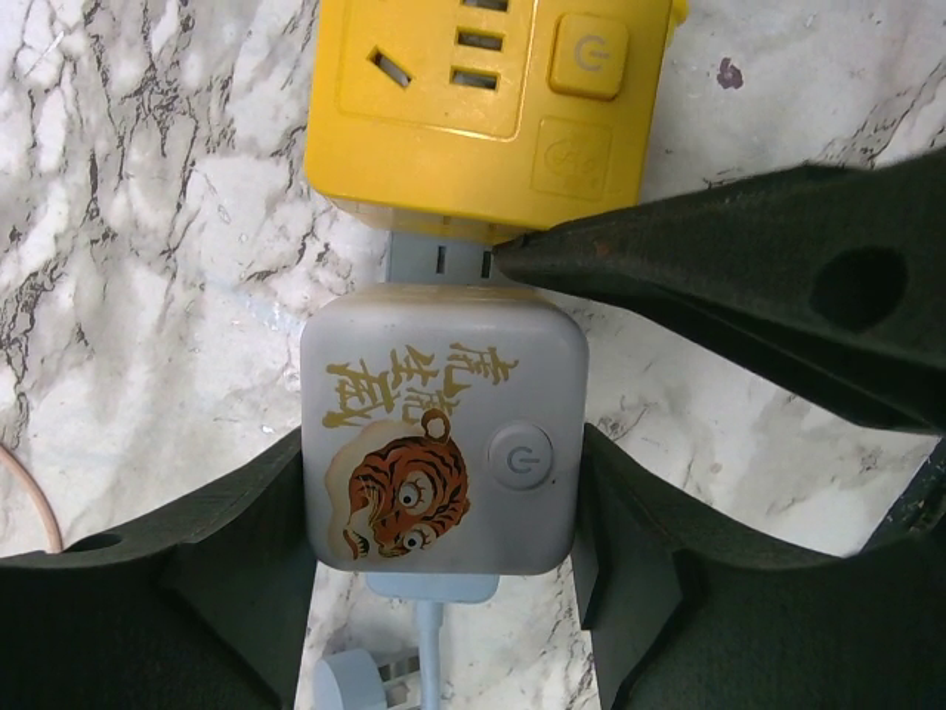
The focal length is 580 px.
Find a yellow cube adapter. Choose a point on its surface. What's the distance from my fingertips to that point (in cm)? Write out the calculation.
Where the fingertips would meet: at (451, 435), depth ≈ 14.9 cm
Yellow cube adapter: at (488, 122), depth ≈ 9.9 cm
Forward = object depth - fingertip depth = 9.9 - 14.9 = -5.0 cm
Right of the fingertips ≈ 0.9 cm
Down from the fingertips ≈ -6.0 cm
Straight-line distance = sqrt(forward^2 + right^2 + down^2) = sqrt((-5.0)^2 + 0.9^2 + (-6.0)^2) = 7.9 cm
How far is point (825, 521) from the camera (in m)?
0.218
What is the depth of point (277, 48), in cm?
17.4
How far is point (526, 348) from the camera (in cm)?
11.1
